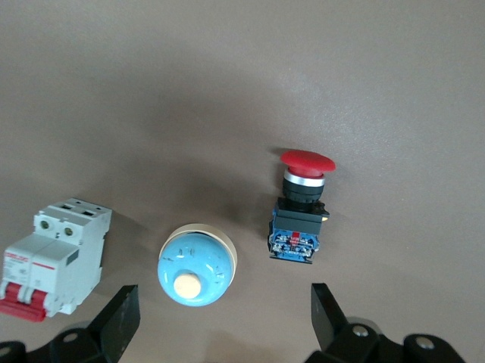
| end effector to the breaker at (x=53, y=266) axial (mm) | 25 |
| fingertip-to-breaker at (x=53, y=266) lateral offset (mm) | 112 left |
